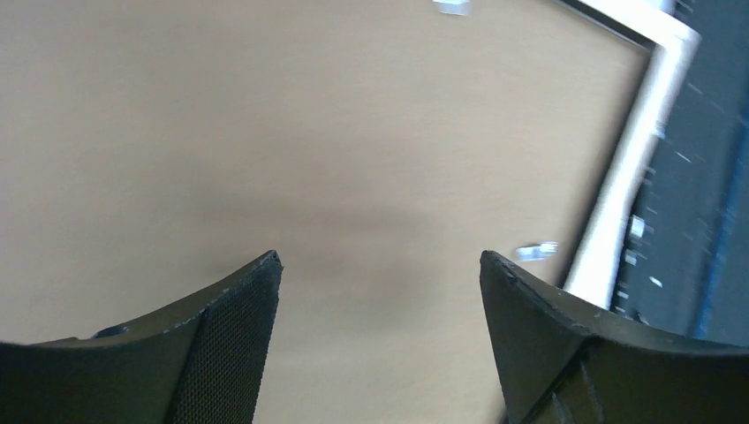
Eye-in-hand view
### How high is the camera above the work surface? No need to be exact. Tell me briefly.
It's 19 cm up.

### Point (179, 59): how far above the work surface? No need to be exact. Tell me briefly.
It's 0 cm up.

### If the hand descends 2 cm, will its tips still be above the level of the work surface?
yes

